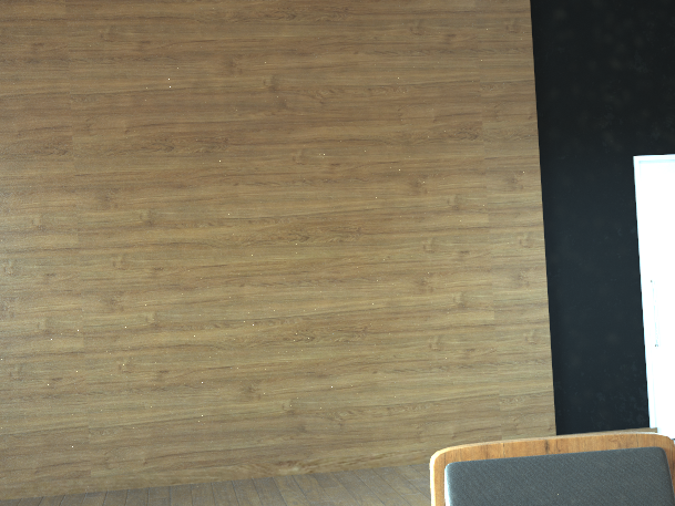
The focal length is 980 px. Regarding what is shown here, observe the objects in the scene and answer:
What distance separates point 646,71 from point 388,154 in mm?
2157

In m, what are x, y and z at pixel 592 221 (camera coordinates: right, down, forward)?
(1.92, -0.23, 7.46)

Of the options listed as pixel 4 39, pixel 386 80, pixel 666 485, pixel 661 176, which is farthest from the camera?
pixel 661 176

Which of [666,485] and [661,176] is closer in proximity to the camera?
[666,485]

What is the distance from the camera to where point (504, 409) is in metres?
7.20

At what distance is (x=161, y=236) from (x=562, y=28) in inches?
133

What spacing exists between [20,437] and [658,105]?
5280 mm

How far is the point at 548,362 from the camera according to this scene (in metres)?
7.26

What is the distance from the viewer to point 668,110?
24.9ft

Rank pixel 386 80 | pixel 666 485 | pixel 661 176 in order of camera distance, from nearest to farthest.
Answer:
1. pixel 666 485
2. pixel 386 80
3. pixel 661 176

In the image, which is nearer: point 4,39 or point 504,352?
point 4,39

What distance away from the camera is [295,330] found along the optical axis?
22.8 ft

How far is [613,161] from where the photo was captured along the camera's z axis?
7503 millimetres

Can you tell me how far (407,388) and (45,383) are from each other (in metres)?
2.53

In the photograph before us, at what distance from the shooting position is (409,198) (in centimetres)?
712

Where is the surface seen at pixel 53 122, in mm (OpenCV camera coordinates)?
(-1952, -899, 6711)

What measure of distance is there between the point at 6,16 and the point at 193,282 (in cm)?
223

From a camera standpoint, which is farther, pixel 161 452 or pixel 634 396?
pixel 634 396

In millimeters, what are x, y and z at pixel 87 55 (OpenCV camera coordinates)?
(-1734, -1365, 6762)

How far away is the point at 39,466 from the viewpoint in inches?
261

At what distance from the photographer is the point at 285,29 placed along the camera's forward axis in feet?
23.0

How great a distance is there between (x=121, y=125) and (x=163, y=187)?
517mm

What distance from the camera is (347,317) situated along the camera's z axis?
7020 mm
